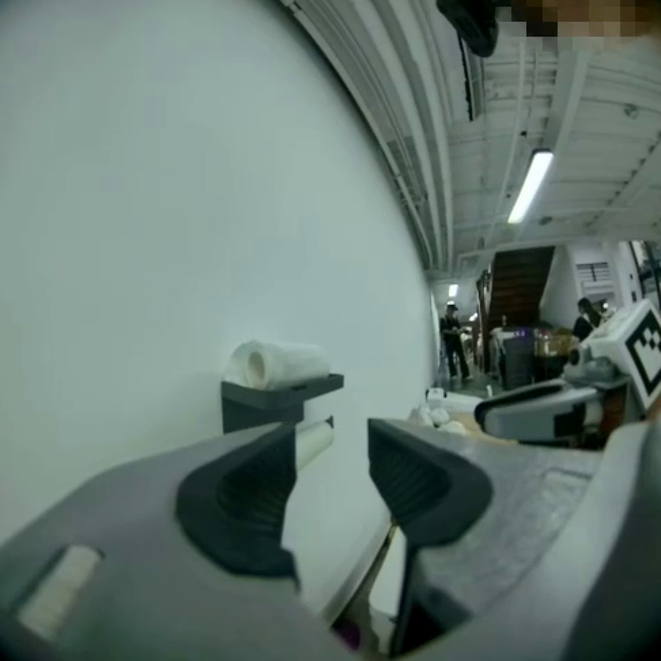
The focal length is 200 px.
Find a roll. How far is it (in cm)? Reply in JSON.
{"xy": [259, 366], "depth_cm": 22.4}
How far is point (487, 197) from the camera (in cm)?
189.2
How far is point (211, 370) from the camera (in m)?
0.22
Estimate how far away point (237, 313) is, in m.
0.27
